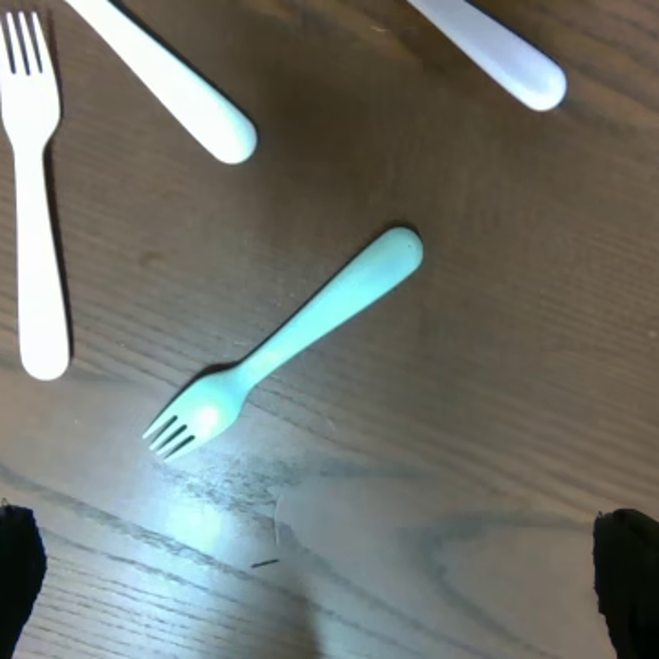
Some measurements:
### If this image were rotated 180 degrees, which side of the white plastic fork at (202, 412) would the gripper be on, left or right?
left

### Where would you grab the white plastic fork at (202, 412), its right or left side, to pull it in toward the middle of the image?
right

